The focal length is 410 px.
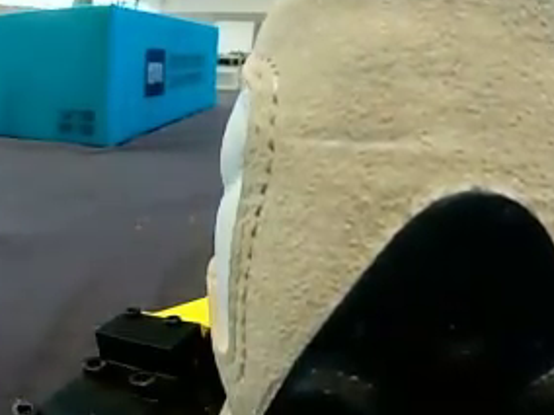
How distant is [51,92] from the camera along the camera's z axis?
0.38 metres

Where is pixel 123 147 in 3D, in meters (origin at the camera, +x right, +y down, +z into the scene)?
(-0.157, -0.053, 0.396)

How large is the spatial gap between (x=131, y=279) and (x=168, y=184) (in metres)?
0.14

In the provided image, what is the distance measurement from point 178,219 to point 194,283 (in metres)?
0.07

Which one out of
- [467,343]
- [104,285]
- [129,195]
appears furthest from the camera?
[129,195]

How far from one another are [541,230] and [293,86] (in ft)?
0.12

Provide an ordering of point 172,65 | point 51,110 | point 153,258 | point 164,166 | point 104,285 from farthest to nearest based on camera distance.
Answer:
point 172,65
point 51,110
point 164,166
point 153,258
point 104,285

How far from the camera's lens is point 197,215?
9.84 inches

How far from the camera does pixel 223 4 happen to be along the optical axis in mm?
5998

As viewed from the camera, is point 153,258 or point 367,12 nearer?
point 367,12

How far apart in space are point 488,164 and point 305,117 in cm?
2.5

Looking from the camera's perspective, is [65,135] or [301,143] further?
[65,135]

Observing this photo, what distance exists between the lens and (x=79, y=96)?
14.89 inches

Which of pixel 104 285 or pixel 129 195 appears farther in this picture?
pixel 129 195

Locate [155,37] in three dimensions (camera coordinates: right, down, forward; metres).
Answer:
(-0.155, -0.188, 0.448)

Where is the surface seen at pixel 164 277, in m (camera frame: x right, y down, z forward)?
(-0.052, 0.032, 0.181)

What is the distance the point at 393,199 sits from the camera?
50 millimetres

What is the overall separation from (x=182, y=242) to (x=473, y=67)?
18.9 cm

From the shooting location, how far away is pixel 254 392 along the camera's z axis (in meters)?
0.06

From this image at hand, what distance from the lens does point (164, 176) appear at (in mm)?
321

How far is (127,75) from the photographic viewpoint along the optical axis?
40.2 cm

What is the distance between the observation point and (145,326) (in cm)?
8.0

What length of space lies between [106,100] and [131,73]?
0.05 metres
